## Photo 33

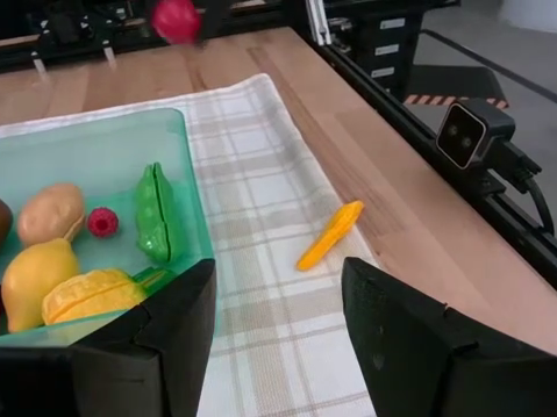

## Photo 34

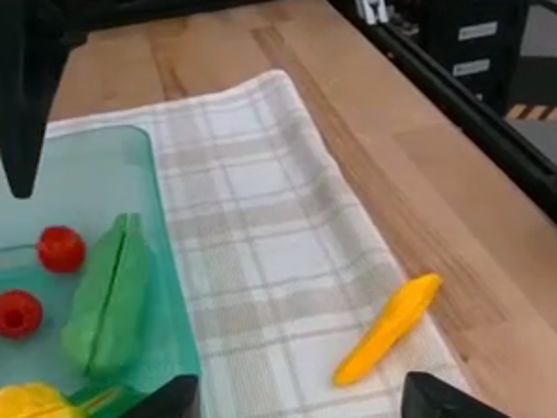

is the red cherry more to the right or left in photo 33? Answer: Left.
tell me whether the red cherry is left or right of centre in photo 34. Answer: Left.
